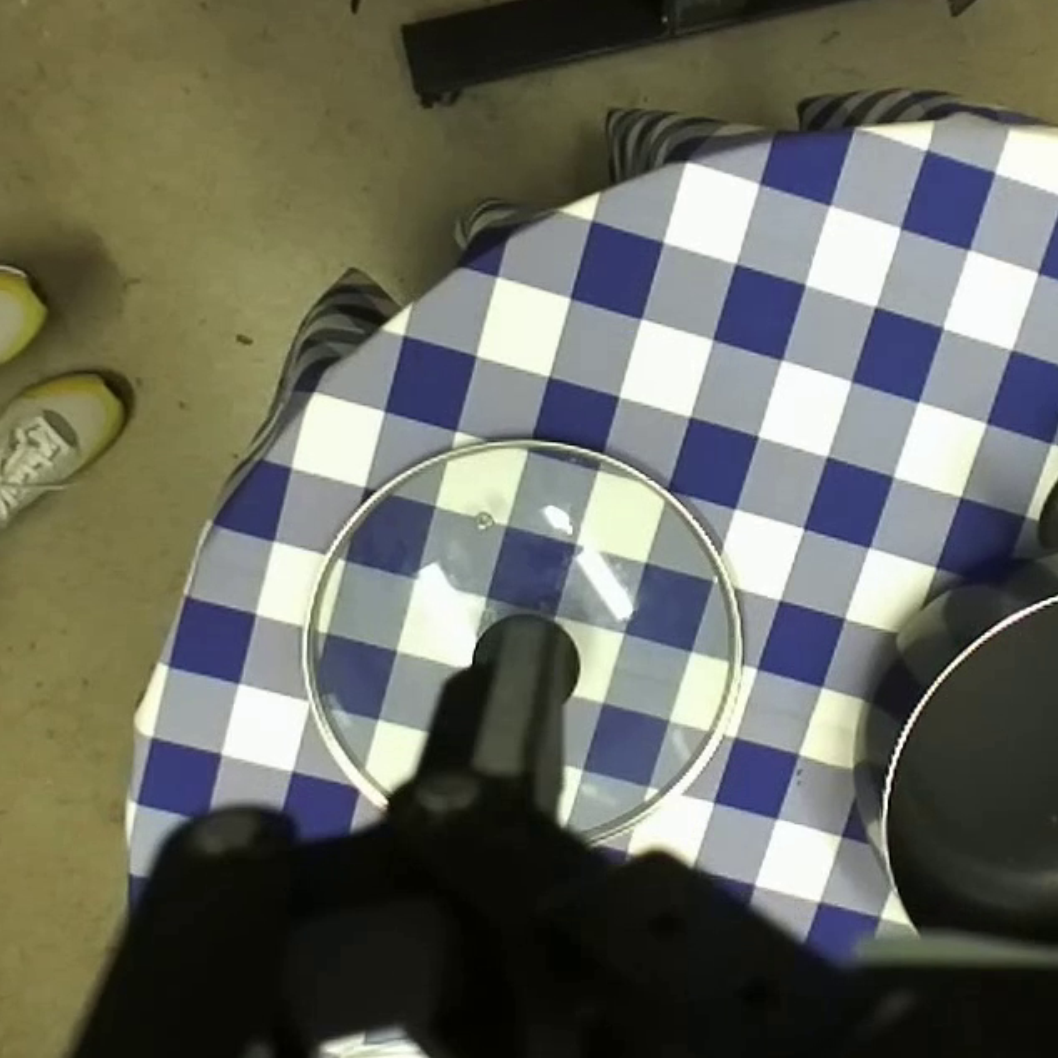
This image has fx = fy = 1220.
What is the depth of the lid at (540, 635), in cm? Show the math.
Physical span ≈ 24.6 cm
Opposite edges: (313, 597), (742, 670)
Span in the image = √((742 - 313)² + (670 - 597)²) = 435 px
Depth = focal length × physical span / span in the image = 1220 × 24.6 / 435 = 69.0 cm
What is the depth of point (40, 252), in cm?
132.1
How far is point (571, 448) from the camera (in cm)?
67.1
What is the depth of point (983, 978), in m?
0.10
